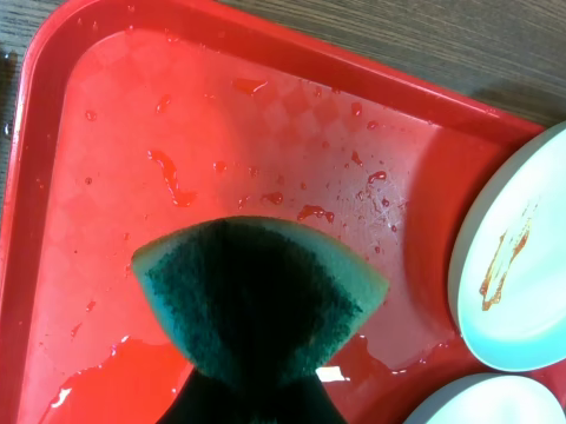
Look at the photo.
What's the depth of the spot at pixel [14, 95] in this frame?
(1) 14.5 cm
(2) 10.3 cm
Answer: (1) 14.5 cm
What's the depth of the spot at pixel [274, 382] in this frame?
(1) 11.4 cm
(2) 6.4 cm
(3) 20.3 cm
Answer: (2) 6.4 cm
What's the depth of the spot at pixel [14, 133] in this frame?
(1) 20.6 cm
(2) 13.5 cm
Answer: (2) 13.5 cm
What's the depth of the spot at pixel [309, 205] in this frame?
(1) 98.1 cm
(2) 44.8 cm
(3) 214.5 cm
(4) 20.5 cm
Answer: (4) 20.5 cm
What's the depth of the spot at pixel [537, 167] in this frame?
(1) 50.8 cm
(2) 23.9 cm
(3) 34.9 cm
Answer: (2) 23.9 cm
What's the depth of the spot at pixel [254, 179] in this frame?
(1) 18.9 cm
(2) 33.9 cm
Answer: (1) 18.9 cm
